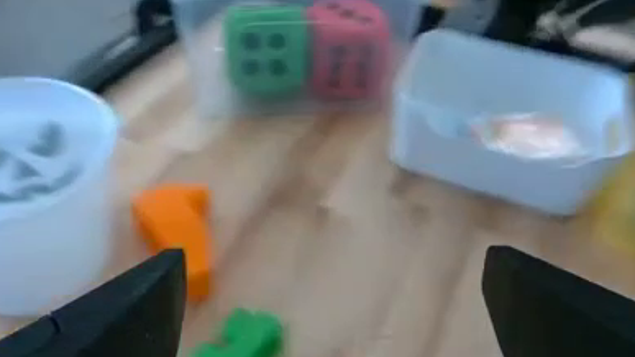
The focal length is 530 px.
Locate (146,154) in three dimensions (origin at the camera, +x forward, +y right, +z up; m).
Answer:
(0.499, -0.163, 0.023)

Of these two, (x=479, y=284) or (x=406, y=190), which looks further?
(x=406, y=190)

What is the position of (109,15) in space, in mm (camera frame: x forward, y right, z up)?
(2461, -991, 774)

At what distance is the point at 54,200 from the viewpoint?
30.5cm

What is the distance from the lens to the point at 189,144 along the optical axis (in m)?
0.514

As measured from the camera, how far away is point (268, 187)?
48.2cm

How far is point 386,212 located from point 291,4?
20.2 centimetres

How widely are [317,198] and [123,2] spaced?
2.462 meters

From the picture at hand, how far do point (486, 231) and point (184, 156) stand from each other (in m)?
0.282

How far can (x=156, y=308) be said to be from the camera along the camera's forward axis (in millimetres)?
87

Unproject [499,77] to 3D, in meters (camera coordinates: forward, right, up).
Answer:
(0.546, 0.184, 0.102)

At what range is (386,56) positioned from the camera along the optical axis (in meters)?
0.525

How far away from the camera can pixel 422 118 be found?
1.524 feet

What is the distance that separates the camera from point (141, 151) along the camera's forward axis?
0.502 m

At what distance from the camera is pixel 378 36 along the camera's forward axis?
507 mm

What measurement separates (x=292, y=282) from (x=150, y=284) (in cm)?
33.1

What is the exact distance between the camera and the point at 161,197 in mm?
418

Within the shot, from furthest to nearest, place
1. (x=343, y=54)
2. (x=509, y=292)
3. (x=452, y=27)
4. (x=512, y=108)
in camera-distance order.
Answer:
(x=452, y=27)
(x=512, y=108)
(x=343, y=54)
(x=509, y=292)

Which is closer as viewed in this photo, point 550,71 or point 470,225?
point 470,225

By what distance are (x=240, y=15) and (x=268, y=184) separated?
0.153 metres

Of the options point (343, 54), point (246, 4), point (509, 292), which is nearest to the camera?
point (509, 292)

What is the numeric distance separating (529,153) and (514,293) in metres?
0.426
